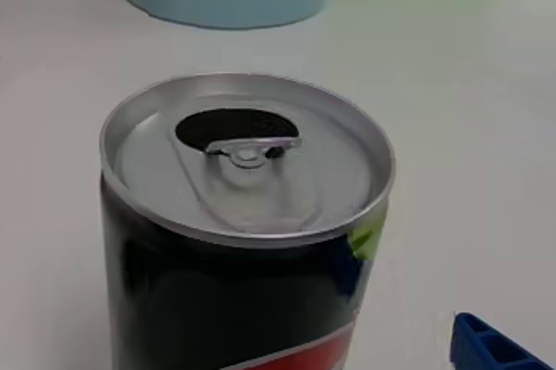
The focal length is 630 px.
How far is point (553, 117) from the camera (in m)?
0.34
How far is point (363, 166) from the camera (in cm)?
11.1
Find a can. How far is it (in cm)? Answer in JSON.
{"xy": [243, 318], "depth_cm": 10.0}
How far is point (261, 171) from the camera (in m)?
0.11
